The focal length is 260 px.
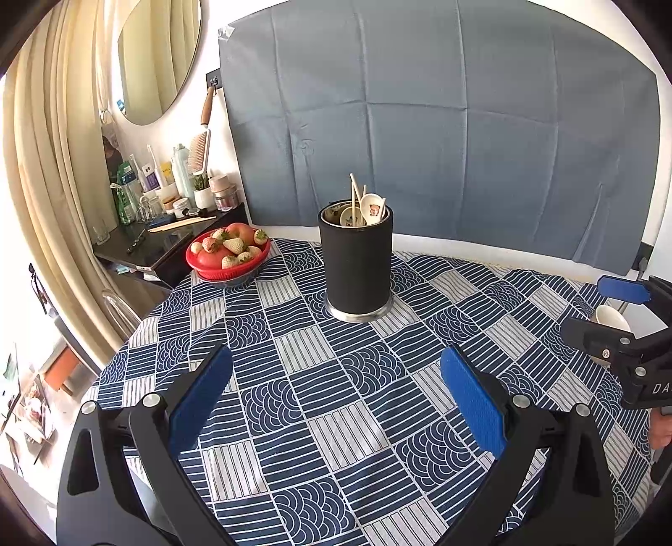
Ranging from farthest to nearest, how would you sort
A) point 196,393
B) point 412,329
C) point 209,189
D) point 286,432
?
point 209,189
point 412,329
point 286,432
point 196,393

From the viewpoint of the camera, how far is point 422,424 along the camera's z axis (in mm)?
257

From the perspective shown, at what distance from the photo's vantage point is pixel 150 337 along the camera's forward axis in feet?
1.281

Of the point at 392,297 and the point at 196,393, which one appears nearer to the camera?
the point at 196,393

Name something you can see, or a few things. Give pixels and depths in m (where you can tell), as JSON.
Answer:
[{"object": "black cylindrical utensil holder", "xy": [357, 261], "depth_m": 0.346}, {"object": "white cup", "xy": [611, 317]}, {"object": "blue patterned tablecloth", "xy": [336, 378], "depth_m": 0.324}]

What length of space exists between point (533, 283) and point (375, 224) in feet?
1.232

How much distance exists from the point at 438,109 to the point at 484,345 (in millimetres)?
439

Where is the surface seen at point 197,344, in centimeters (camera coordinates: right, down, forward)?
(-22.6, 11.7, 37.1)

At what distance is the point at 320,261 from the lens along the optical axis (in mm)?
553

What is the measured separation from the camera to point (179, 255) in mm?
535

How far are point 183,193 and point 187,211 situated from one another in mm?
88

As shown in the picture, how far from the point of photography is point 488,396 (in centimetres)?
7.0

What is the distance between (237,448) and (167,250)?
0.465m

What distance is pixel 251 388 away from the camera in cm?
31.7

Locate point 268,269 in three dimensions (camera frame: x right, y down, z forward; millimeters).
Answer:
(-140, -7, 529)

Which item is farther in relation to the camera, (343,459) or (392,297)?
(392,297)

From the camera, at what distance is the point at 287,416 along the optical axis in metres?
0.281

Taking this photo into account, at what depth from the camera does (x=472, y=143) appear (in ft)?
1.380
